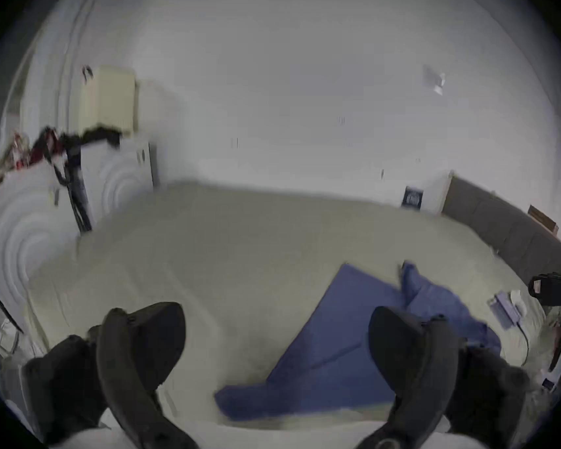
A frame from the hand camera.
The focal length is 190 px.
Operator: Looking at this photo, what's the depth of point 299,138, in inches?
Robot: Approx. 40.8 inches
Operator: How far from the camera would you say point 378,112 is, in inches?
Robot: Approx. 36.2 inches
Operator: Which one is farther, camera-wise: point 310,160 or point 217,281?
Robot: Point 310,160
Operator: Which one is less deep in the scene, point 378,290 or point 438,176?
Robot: Point 378,290
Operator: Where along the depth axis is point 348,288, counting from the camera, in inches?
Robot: Approx. 16.8 inches
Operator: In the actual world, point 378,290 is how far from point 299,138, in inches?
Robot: Approx. 36.8 inches
